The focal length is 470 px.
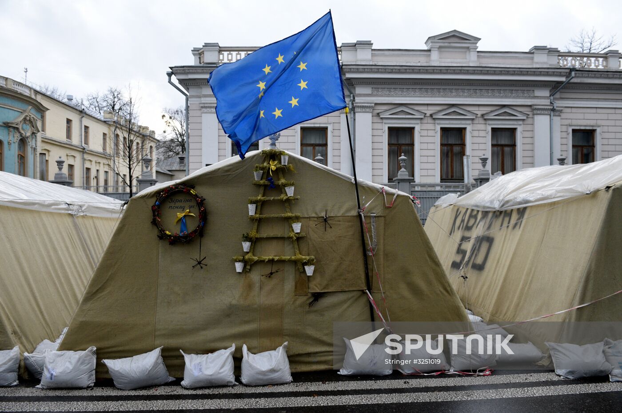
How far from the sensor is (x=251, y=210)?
5727 millimetres

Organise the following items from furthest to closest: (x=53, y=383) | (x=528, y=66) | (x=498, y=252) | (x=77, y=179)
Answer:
(x=77, y=179) > (x=528, y=66) > (x=498, y=252) > (x=53, y=383)

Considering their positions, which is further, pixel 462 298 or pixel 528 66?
pixel 528 66

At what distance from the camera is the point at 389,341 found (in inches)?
225

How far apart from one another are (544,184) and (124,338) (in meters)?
5.95

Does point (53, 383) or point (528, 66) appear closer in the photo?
point (53, 383)

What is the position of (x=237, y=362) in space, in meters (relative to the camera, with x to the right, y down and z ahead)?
(-0.88, 1.85, 5.58)

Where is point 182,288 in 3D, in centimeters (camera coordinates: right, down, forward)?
(-156, 100, 568)

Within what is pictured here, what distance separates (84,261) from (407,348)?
5545 mm

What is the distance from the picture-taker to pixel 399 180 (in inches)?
577

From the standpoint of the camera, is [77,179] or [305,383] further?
[77,179]

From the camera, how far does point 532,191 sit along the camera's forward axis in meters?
6.72

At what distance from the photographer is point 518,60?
19.0 meters

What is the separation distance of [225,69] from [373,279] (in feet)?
10.2

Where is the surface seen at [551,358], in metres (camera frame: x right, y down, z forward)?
(2.87, 1.82, 5.60)

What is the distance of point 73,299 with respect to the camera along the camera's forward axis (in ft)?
23.7

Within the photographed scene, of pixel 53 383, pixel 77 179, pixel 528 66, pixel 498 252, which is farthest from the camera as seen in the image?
pixel 77 179

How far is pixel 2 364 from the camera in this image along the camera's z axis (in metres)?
5.16

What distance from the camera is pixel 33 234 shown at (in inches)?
257

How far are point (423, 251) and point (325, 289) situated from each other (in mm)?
1312

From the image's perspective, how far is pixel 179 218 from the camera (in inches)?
224

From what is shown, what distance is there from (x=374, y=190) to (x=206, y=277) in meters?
2.34

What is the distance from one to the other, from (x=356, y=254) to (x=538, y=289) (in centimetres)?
247
